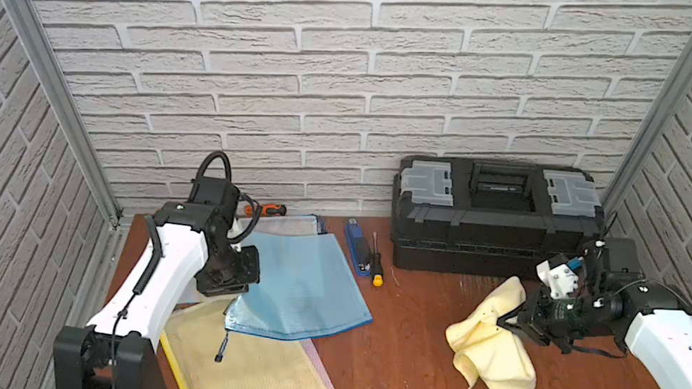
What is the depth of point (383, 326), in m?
1.03
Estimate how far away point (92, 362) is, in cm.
54.0
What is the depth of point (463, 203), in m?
1.01
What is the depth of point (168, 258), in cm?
59.4
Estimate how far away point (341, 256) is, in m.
1.13
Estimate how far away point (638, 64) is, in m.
0.98
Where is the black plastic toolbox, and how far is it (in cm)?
(459, 215), 99.6 cm
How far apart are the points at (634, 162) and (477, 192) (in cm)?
37.3
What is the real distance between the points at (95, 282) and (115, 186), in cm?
23.6
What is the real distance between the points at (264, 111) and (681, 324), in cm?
81.9
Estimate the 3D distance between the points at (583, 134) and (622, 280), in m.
0.57
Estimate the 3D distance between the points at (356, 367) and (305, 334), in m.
0.12
